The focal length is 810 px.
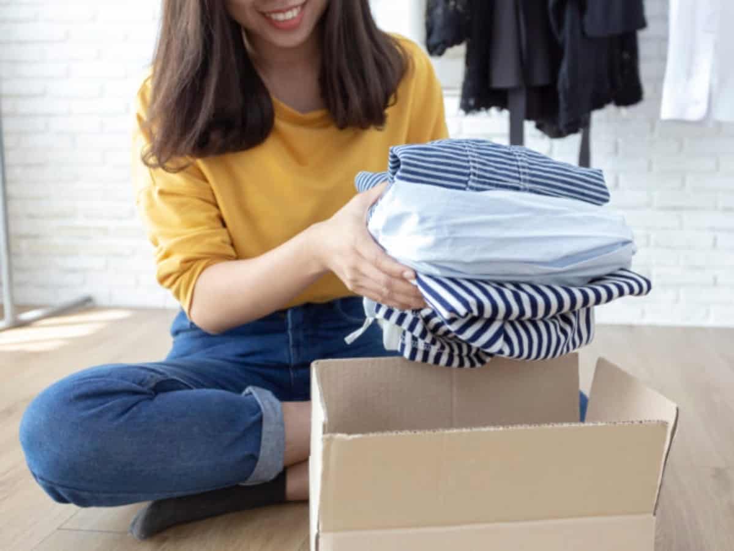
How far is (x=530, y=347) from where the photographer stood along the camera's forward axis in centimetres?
70

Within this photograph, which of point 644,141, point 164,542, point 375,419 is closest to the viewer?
point 375,419

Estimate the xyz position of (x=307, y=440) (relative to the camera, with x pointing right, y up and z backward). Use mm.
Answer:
(-73, -201, -987)

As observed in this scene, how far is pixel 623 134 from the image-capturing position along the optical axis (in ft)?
7.17

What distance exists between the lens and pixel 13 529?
99cm

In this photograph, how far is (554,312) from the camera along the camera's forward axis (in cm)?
68

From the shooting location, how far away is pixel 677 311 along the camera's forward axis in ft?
7.33

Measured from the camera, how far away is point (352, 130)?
1.13 meters

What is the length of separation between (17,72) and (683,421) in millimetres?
2015

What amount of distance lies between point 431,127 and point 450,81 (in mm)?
845

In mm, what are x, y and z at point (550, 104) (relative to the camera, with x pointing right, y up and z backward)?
(416, 388, -1832)

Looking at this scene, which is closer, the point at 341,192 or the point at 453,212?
the point at 453,212

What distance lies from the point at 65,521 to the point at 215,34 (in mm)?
639

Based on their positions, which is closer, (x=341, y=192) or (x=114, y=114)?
(x=341, y=192)

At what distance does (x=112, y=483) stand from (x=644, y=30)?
1.83 metres

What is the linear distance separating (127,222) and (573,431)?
6.66ft

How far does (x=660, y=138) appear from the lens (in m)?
2.18

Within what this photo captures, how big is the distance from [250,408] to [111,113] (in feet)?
5.39

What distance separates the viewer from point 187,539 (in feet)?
3.15

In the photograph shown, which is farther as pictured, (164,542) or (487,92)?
(487,92)

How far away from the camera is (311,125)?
43.9 inches

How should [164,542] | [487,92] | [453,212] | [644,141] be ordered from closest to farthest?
[453,212] < [164,542] < [487,92] < [644,141]

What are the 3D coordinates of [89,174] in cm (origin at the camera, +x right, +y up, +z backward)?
(-82, 30, -239)
